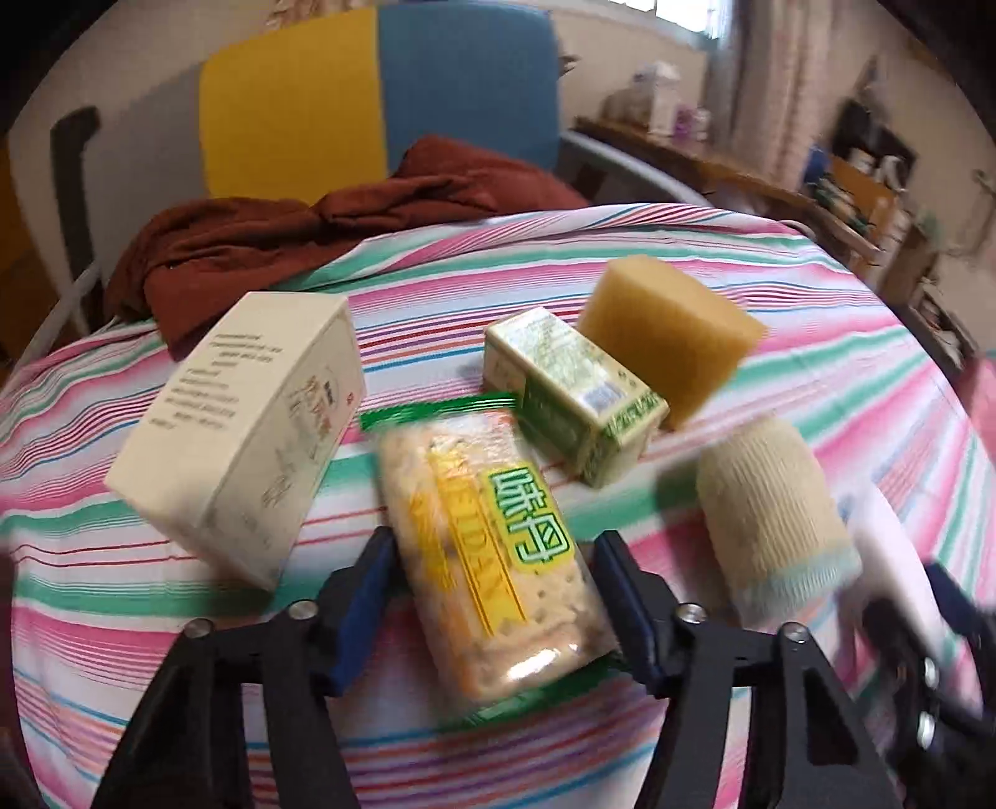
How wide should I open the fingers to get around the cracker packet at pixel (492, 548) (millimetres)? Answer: 47 millimetres
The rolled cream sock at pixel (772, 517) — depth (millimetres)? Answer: 94 millimetres
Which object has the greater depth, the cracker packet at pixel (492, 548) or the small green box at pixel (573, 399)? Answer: the small green box
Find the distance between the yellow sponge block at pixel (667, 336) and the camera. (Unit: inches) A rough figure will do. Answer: 5 inches
